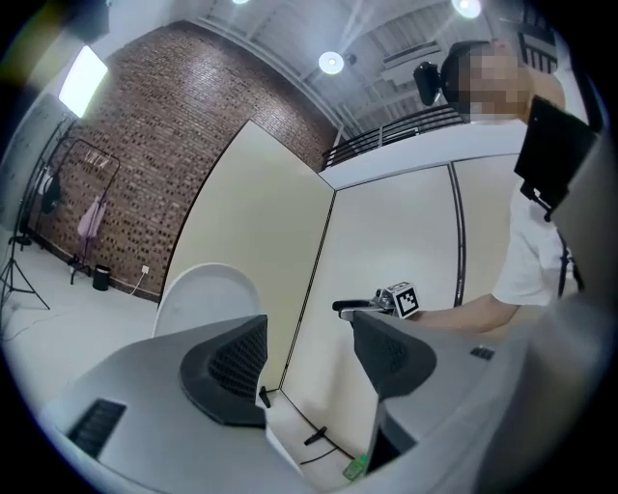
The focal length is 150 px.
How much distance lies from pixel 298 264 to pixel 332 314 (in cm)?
39.0

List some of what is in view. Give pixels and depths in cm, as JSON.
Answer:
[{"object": "lid", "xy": [208, 294], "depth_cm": 39.2}]

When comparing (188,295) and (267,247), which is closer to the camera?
(188,295)

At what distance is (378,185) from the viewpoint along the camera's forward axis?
35.75 inches

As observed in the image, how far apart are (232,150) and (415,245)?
1081 millimetres

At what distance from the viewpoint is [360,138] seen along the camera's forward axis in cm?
259.6

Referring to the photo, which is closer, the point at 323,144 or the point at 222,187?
the point at 222,187

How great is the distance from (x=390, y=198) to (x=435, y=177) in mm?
293

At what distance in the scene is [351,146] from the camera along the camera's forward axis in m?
2.697

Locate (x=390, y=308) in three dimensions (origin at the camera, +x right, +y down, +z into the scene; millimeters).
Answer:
(169, 139, 275)

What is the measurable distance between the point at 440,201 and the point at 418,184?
174 mm

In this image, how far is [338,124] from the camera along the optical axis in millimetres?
3535

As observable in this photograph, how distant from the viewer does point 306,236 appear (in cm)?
102.5

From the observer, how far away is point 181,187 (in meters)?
1.503

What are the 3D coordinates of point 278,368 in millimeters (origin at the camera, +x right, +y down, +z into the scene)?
(-244, 920, 868)

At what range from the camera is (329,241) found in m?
1.067

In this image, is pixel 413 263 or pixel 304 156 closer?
pixel 413 263

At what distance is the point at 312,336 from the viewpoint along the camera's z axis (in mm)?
869
